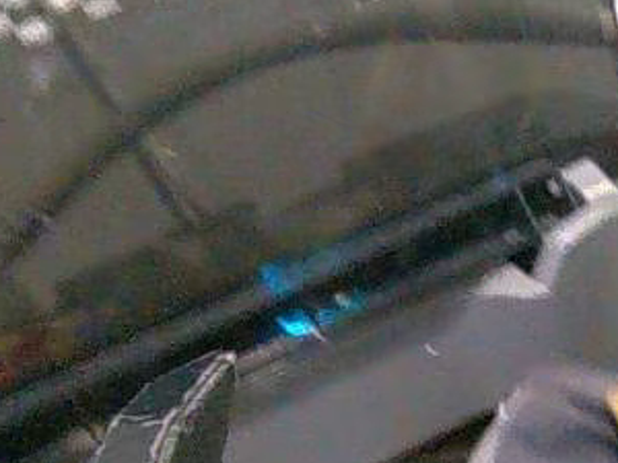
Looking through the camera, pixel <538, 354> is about 33.6 cm away.
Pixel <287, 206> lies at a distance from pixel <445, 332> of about 8.2 cm.
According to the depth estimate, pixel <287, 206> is 32.6 cm from the camera.
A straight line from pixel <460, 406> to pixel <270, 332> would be 8.4 cm long.
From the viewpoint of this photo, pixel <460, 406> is 34.3 cm away.
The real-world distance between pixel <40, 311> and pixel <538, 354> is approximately 19.5 cm.
